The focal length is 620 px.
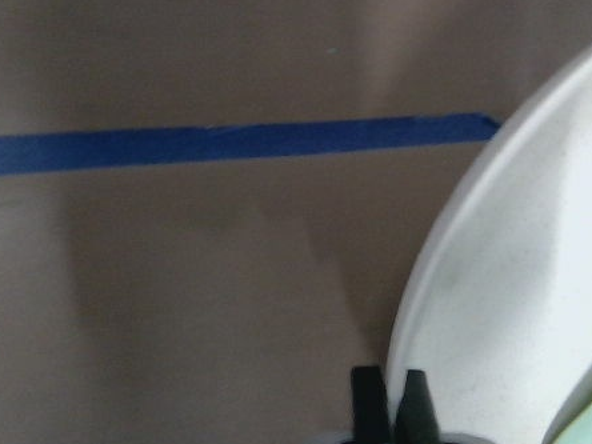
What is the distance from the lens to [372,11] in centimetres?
18.4

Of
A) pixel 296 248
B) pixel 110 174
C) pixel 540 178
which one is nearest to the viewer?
pixel 540 178

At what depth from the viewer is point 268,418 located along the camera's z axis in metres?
0.207

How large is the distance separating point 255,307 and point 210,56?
7.7cm

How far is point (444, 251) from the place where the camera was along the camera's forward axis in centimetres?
14.7

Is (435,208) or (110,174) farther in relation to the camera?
(435,208)

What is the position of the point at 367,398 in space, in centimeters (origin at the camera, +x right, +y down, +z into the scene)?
(1.6, 4.0, 14.2)

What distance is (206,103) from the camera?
0.174m

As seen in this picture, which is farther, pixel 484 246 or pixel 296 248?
pixel 296 248

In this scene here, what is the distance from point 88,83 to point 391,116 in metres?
0.090

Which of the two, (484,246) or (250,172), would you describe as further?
(250,172)

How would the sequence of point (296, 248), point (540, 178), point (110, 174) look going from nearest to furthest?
1. point (540, 178)
2. point (110, 174)
3. point (296, 248)

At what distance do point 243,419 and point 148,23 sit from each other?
0.125m

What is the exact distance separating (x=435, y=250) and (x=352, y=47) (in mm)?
72

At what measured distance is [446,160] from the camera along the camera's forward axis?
8.12 inches

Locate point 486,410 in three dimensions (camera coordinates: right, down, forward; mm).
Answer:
(53, 53, 171)

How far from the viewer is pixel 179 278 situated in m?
0.184

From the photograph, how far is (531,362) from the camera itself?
174mm

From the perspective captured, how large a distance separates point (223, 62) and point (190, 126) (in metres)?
0.020

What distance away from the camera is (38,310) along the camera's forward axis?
0.173m

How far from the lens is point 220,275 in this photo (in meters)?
0.188

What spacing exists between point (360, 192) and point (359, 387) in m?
0.070

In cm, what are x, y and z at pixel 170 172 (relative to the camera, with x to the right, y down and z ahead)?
(-3.5, -1.4, 17.6)
